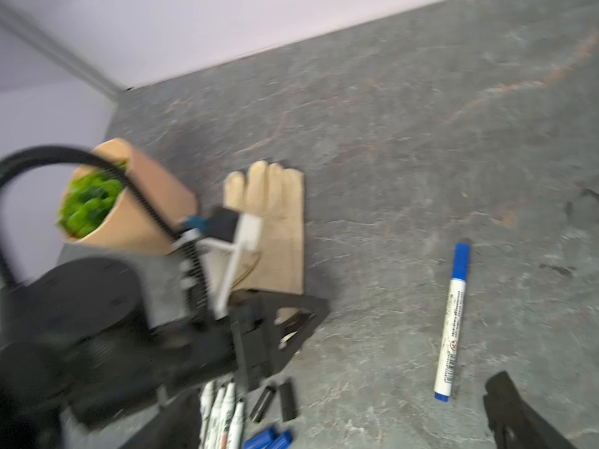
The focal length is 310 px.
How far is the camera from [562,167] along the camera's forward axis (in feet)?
0.887

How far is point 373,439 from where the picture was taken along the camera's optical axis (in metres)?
0.289

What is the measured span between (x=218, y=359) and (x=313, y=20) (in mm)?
480

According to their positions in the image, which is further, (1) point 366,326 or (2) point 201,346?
(1) point 366,326

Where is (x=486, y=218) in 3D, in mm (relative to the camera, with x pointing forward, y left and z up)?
(293, -191, 5)

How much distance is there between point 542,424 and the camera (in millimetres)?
67

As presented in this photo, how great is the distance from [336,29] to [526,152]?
13.64 inches

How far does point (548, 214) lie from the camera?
0.265 metres

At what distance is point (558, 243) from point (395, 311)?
0.164 m

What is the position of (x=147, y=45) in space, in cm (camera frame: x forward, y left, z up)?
(67.3, 29.0, 32.9)

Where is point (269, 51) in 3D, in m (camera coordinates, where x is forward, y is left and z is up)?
(0.566, 0.048, 0.282)

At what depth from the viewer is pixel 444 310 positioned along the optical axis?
11.39 inches

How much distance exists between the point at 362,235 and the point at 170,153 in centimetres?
41.8

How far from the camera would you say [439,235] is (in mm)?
313

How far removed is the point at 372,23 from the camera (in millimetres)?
459

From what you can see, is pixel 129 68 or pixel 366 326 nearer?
pixel 366 326

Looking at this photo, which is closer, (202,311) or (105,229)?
(202,311)

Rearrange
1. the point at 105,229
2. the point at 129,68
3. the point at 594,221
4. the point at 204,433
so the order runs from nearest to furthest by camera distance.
the point at 594,221, the point at 204,433, the point at 105,229, the point at 129,68

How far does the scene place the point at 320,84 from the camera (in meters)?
0.475

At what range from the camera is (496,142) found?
0.311 metres

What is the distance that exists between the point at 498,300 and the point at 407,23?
36.9 cm

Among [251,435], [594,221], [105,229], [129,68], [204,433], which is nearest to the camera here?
[594,221]

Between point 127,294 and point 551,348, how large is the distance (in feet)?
1.060
